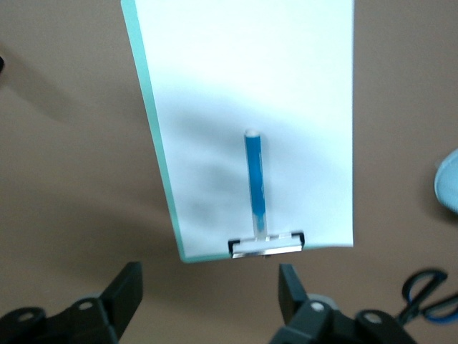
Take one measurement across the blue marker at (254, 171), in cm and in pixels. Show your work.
Real size ~ 13.6 cm
Endpoints: (251, 129), (259, 238)
Size in pixels = sqrt((259 - 251)**2 + (238 - 129)**2) = 109 px
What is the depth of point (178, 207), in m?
0.339
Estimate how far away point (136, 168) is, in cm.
32.6
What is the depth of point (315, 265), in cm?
36.5
